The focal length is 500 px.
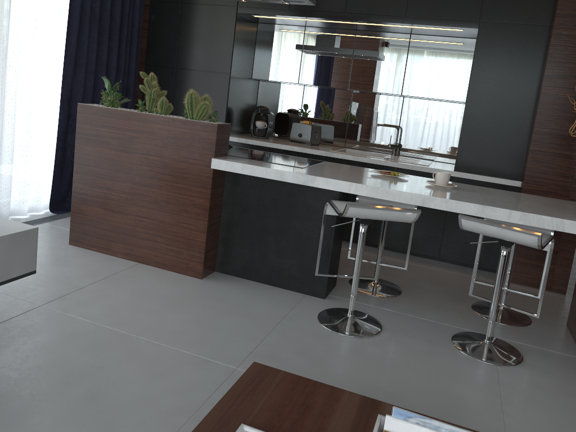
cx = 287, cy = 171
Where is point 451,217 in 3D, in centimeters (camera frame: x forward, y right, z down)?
(399, 132, 37)

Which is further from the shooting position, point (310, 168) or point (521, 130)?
point (521, 130)

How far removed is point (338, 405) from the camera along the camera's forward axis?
137 centimetres

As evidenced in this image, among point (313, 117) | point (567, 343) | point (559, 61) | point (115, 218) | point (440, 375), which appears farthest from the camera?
point (313, 117)

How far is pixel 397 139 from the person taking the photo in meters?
4.74

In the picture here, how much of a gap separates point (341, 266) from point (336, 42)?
84.9 inches

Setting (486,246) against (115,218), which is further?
(486,246)

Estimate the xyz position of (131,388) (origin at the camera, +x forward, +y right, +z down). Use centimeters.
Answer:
(189, -59, 82)

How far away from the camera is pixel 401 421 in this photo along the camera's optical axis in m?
1.26

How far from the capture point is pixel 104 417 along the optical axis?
1709 millimetres

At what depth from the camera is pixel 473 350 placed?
2.53 m

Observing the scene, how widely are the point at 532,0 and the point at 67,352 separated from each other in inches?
147

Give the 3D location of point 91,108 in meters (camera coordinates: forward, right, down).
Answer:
(3.22, -1.27, -0.41)

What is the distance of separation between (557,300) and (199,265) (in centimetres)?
249

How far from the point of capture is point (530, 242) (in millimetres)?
2246

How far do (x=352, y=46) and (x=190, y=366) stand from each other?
11.0 feet

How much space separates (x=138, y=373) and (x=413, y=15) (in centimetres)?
325

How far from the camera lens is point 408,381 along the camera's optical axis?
7.17 feet

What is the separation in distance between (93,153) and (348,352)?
2.05 metres

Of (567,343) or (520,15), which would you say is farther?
(520,15)

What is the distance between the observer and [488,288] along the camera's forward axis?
11.7 feet

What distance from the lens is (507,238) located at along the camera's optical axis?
91.4 inches

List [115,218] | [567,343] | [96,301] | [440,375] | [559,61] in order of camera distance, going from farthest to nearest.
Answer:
[559,61] > [115,218] > [567,343] > [96,301] > [440,375]
